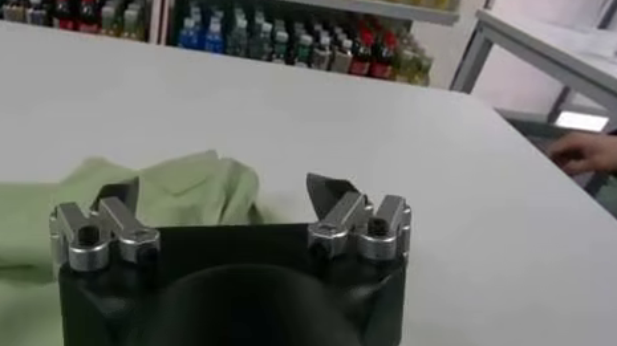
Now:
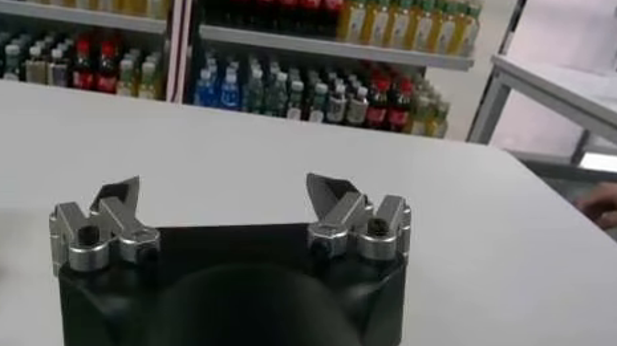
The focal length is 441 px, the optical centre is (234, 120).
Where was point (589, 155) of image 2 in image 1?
[566, 114]
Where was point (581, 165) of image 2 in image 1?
[557, 123]
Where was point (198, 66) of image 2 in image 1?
[181, 15]
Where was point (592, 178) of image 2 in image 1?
[564, 132]
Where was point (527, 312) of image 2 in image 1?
[485, 243]
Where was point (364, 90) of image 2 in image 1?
[349, 43]
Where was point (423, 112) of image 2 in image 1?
[407, 65]
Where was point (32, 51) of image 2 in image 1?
out of view
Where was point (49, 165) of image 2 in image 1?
[22, 100]
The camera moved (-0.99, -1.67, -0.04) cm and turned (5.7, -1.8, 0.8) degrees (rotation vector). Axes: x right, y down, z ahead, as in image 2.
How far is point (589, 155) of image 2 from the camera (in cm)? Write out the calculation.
In image 1: (566, 114)
Lens distortion: small
Corrected for the turn = (566, 114) rotated by (-5.7, 1.8, -0.8) degrees = (590, 153)
Disparity in y = 153 - 155 = -2 px, too small to triangulate
Estimated depth ≈ 219.9 cm
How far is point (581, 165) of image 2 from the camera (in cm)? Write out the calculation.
In image 1: (557, 123)
Lens distortion: small
Corrected for the turn = (557, 123) rotated by (-5.7, 1.8, -0.8) degrees = (581, 163)
Disparity in y = 163 - 165 = -2 px, too small to triangulate
Estimated depth ≈ 221.5 cm
